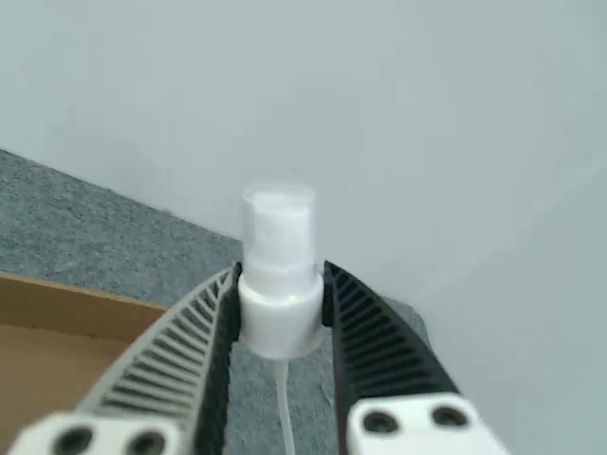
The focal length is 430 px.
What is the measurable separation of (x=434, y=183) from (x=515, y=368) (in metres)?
0.35

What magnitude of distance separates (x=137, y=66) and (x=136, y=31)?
32 millimetres

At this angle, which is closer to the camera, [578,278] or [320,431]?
[320,431]

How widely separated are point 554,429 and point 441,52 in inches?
21.56

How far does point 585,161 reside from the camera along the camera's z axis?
55.2 centimetres

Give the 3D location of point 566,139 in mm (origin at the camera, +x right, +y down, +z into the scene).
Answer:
(321, -111, 522)

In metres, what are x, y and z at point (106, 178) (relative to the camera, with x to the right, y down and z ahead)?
(-0.225, -0.060, 0.493)

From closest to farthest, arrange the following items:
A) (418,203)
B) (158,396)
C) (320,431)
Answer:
(158,396) < (320,431) < (418,203)

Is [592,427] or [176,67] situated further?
[592,427]

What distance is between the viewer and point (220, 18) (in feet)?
1.28

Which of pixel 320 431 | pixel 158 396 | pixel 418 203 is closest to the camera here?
pixel 158 396

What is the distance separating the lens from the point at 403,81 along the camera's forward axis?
440 mm

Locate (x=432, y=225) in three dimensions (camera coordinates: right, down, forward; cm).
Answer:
(18.0, -0.8, 58.9)

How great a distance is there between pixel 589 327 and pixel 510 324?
0.380 feet

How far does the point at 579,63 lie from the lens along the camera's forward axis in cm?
45.3

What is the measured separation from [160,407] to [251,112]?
40.2 centimetres

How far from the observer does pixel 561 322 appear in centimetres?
62.4

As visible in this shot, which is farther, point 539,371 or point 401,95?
point 539,371

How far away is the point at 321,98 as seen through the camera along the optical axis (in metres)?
0.45

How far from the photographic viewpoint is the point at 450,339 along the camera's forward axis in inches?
28.67

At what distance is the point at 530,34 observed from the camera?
0.42 metres

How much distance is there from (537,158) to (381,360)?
1.757ft

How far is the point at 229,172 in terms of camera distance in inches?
19.57
